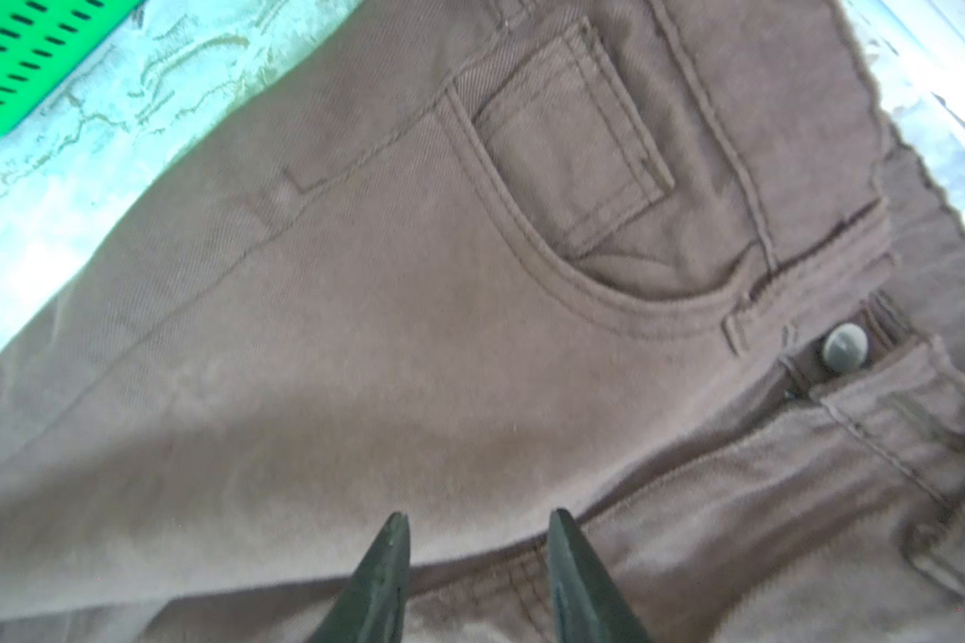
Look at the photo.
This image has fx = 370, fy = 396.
Along the approach direction, how far must the gripper still advance to reach the green basket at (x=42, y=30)?
=> 10.4 cm or so.
Left or right of the claw is the green basket?
=> That's left.
